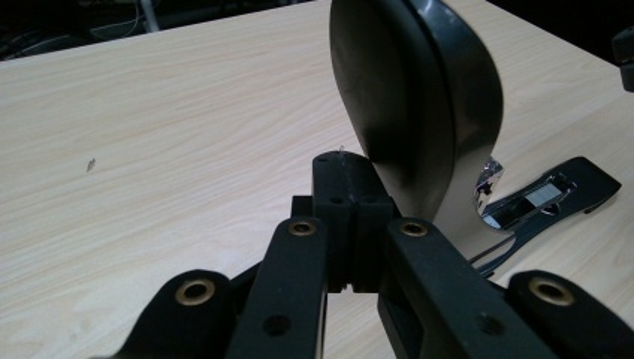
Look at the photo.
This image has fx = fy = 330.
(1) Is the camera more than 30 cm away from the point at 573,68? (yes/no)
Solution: yes
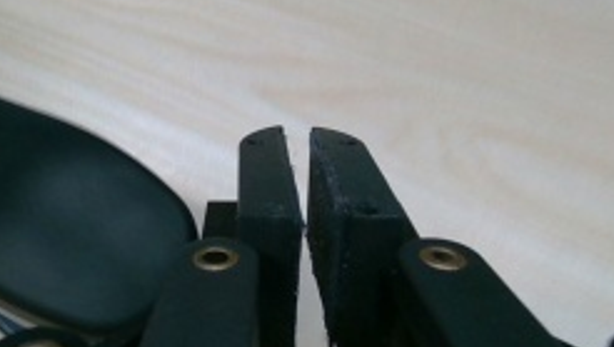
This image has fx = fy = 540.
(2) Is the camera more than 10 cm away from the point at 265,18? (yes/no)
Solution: yes
